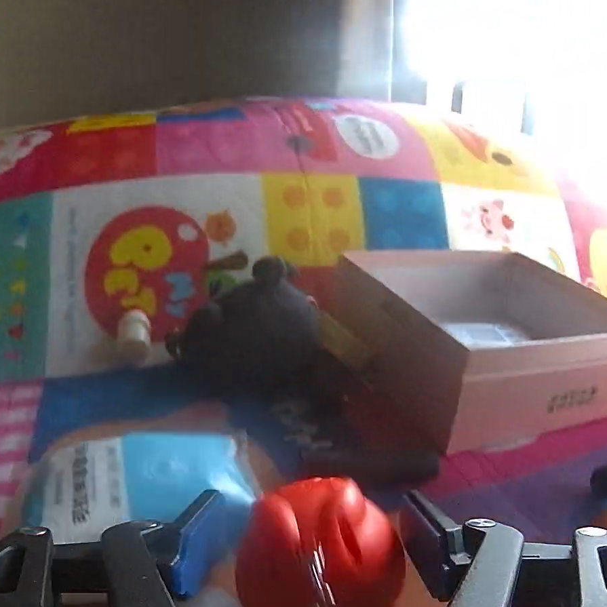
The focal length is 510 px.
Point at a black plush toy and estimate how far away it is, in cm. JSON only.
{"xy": [253, 338], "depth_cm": 31.7}
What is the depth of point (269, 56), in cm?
90.3
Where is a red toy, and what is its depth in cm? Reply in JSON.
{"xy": [321, 561], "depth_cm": 11.0}
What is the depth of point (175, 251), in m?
0.428
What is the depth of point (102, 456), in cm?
20.5
